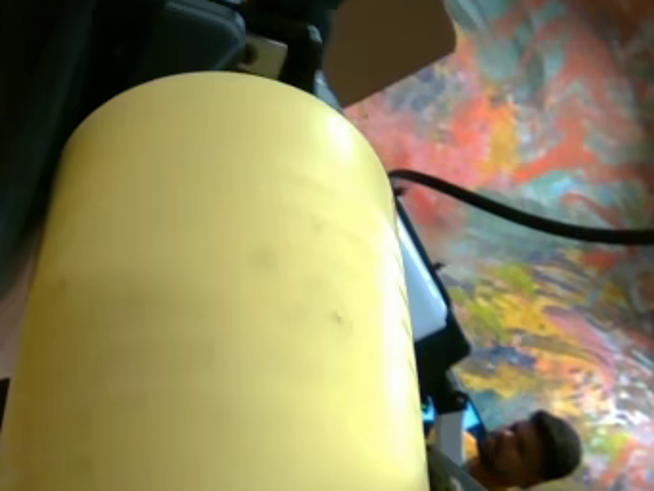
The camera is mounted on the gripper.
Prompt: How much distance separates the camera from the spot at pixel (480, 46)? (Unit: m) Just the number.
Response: 3.38

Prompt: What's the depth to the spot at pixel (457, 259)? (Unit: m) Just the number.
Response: 3.61

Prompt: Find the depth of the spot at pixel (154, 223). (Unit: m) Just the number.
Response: 0.09

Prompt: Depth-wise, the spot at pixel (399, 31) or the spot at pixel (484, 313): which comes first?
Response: spot at pixel (399, 31)

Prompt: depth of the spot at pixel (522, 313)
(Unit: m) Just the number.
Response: 3.67

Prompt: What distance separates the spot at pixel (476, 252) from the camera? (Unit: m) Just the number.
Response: 3.60

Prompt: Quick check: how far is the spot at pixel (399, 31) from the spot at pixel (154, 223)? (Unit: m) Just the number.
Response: 0.93

